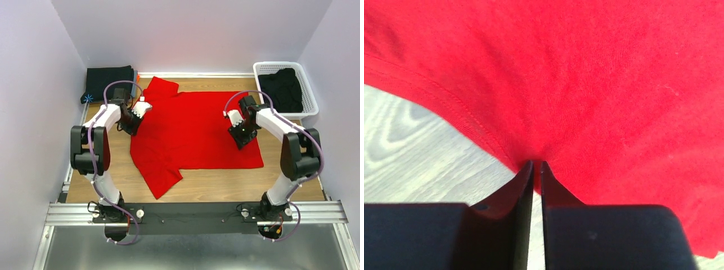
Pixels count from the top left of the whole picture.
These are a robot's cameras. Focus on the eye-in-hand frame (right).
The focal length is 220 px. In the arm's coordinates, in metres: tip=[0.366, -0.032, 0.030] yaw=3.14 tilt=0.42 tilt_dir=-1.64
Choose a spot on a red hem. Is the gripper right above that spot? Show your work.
Red hem: at (475, 121)
Where the gripper would land: (537, 153)
Gap right in the image ≈ -0.041 m
Gap up in the image ≈ 0.026 m
Image right, in the arm's axes = (cos(yaw), sin(yaw)) = (cos(3.14), sin(3.14)) = (-1.000, 0.002)
Image up, in the arm's axes = (-sin(yaw), cos(yaw)) = (-0.002, -1.000)
Move = gap right * image right + gap up * image up = -0.041 * (-1.000, 0.002) + 0.026 * (-0.002, -1.000) = (0.041, -0.026) m
Goal = tip + move = (0.366, -0.032) + (0.041, -0.026) = (0.407, -0.058) m
Length of the move = sqrt(0.041^2 + (-0.026)^2) = 0.049 m
Lined up (within 0.02 m)? 0.049 >= 0.02, so no
